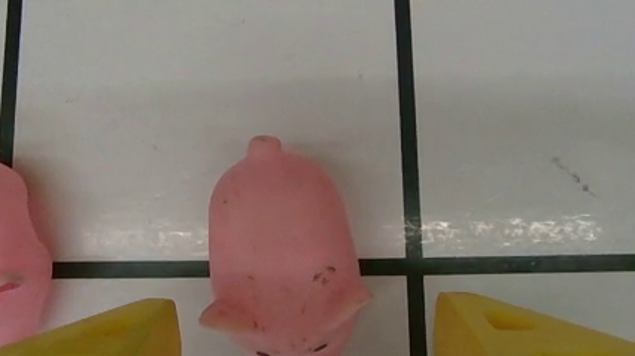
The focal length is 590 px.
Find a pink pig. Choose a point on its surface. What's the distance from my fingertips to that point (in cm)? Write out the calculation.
Where the fingertips would meet: pixel (304, 327), depth ≈ 9.3 cm
Pink pig: pixel (279, 252), depth ≈ 11.5 cm
Forward = object depth − fingertip depth = 11.5 − 9.3 = 2.2 cm
Right of the fingertips ≈ -0.4 cm
Down from the fingertips ≈ -0.7 cm
Distance = √(forward² + right² + down²) = √(2.2² + (-0.4)² + (-0.7)²) = 2.3 cm
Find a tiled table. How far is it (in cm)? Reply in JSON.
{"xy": [203, 15], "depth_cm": 15.0}
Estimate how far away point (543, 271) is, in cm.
13.7
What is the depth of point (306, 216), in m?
0.116
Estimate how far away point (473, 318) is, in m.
0.078
